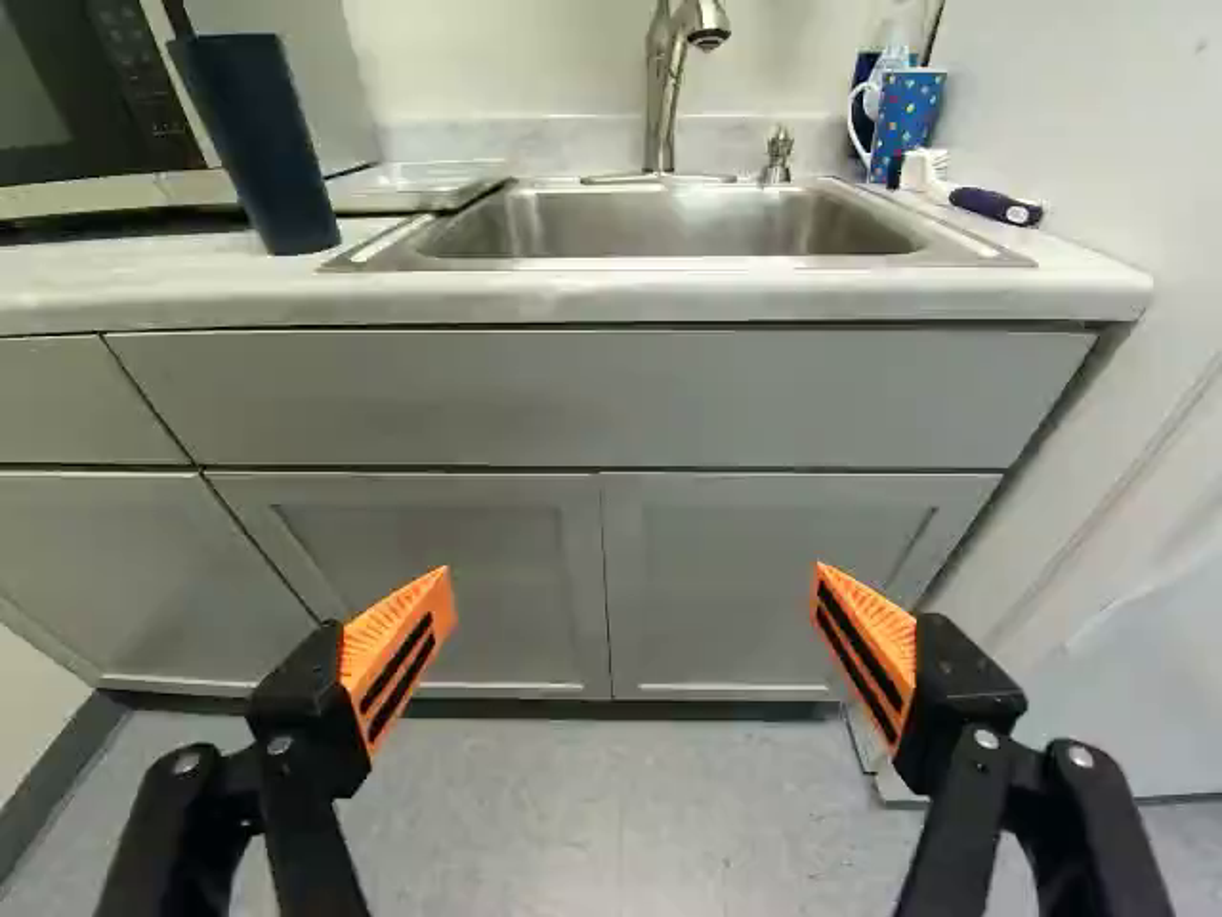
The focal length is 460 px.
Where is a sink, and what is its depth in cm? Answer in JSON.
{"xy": [671, 230], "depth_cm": 76.0}
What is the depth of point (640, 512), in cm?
52.7
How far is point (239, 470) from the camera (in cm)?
50.6
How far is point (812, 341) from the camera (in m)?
0.403
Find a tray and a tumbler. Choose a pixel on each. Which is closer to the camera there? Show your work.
Tray: pixel (422, 195), depth: about 59.0 cm
Tumbler: pixel (260, 148), depth: about 39.4 cm
Depths: 39.4 < 59.0
Closer to the camera: tumbler
